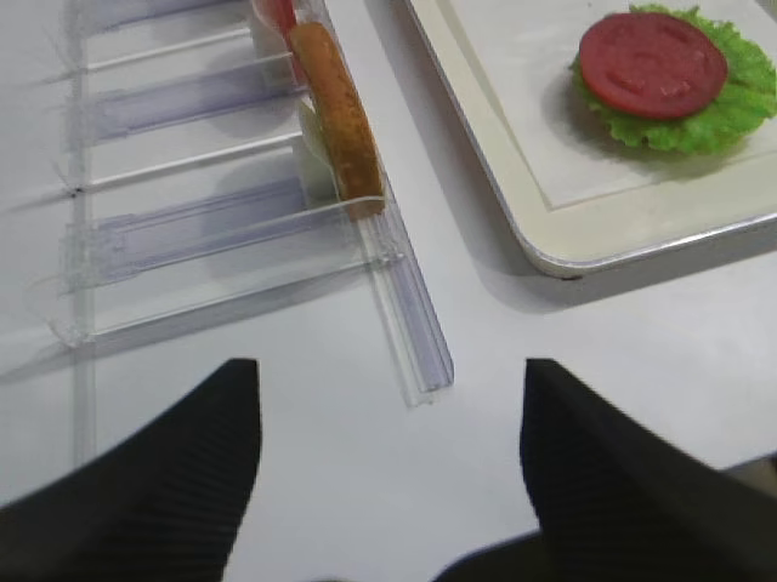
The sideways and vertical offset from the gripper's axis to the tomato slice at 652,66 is 0.155 meters right and 0.050 meters up.
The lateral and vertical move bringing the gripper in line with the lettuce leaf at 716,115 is 0.186 meters right and 0.024 meters up.
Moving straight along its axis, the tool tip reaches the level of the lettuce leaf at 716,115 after 0.241 meters.
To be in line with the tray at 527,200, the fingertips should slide 0.080 meters right.
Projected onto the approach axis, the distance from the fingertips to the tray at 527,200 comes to 0.228 meters.
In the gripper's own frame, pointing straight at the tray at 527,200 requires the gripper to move down.
